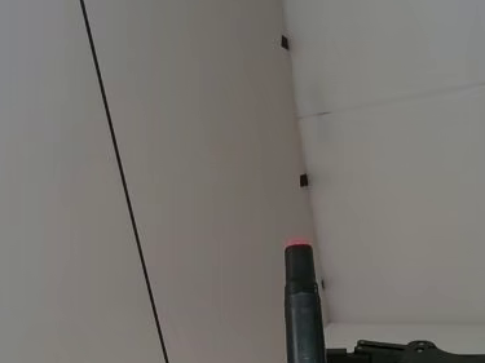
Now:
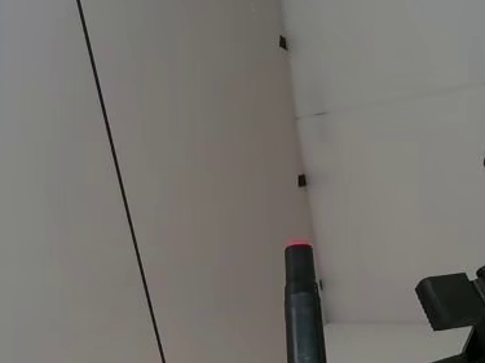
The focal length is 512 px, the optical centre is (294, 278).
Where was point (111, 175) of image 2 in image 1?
[114, 173]
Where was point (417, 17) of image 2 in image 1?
[419, 16]
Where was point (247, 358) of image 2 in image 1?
[249, 357]
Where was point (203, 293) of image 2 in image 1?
[206, 292]
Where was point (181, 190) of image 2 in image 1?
[184, 189]
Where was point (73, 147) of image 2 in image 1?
[76, 146]
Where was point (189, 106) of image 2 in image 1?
[191, 105]
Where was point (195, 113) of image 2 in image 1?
[198, 112]
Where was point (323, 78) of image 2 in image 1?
[325, 77]
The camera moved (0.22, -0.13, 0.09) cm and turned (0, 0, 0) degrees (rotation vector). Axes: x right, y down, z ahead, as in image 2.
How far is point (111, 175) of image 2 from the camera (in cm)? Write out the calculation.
Same point in image 1: (114, 173)
Lens distortion: small
With the camera's turn undone = (114, 173) rotated by (0, 0, 0) degrees = (114, 173)
Disparity in x = 114 - 111 = 3 px, too small to triangulate
Depth by eye ~ 46.4 cm
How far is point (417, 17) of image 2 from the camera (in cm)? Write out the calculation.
Same point in image 1: (419, 16)
Lens distortion: small
With the camera's turn undone = (419, 16) rotated by (0, 0, 0) degrees = (419, 16)
Disparity in x = 419 - 417 = 2 px, too small to triangulate
Depth by eye ~ 66.7 cm
